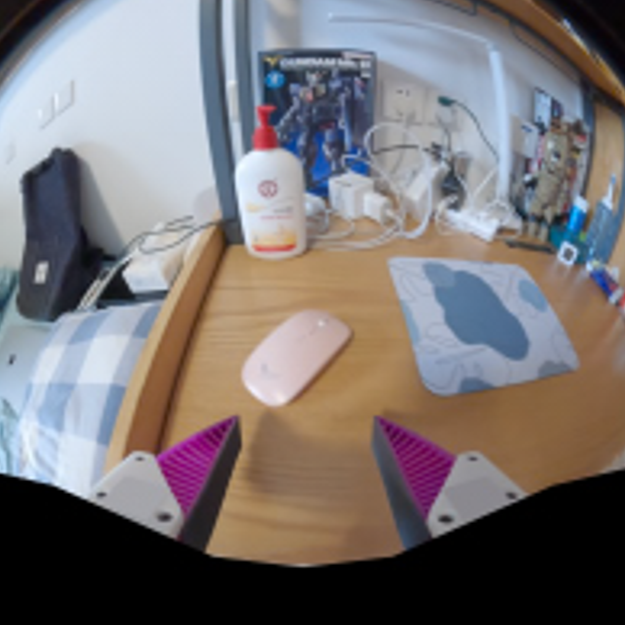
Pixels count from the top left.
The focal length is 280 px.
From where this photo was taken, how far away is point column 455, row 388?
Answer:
Approximately 24.3 cm.
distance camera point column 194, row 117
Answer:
Approximately 45.1 cm.
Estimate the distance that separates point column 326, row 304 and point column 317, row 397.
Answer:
Approximately 12.0 cm.
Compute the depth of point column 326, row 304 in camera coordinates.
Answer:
Approximately 32.9 cm.
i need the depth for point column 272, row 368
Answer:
Approximately 24.8 cm.
